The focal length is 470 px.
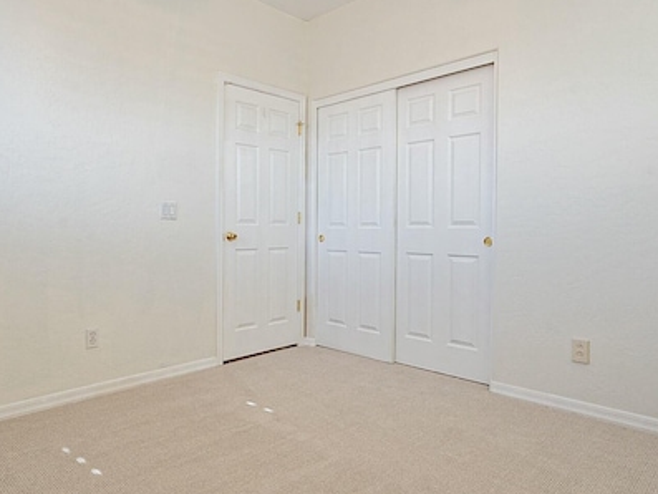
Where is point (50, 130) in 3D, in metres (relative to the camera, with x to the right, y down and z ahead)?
(-1.53, -0.64, 2.50)

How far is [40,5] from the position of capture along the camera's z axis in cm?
243

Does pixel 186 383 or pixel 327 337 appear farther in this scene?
pixel 327 337

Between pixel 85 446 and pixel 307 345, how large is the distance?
2.07m

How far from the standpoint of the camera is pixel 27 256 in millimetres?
2423

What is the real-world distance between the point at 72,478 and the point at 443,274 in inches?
93.8

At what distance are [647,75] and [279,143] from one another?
2.37 meters

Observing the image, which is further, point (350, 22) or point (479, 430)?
point (350, 22)

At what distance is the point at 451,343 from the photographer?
320 cm

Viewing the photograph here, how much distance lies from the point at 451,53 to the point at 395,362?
84.6 inches

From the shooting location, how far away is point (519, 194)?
111 inches

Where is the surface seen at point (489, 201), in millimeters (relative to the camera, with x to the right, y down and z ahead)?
(990, -286, 2995)

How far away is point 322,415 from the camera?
2.47 m

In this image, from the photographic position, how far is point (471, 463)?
79.0 inches

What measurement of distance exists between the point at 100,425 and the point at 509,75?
2.94 metres

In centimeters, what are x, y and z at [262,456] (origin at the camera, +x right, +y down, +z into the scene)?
(-29, 89, 201)

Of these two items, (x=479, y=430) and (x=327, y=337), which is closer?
(x=479, y=430)

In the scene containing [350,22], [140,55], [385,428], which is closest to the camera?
[385,428]

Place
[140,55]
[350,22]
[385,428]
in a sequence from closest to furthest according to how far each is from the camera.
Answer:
[385,428], [140,55], [350,22]

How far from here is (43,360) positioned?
250 cm

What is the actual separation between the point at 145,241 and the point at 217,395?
1.05m

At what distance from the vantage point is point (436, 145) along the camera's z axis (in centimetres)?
325

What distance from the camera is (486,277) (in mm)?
3017
